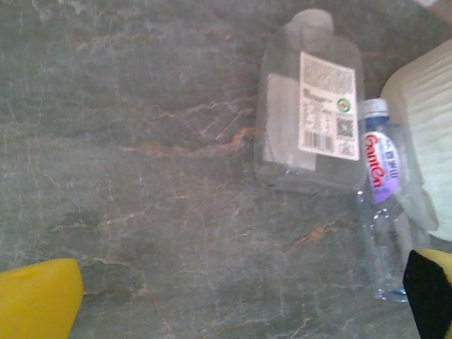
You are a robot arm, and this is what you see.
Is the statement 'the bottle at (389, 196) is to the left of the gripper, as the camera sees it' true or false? False
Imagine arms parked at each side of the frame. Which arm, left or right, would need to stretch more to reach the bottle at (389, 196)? Left
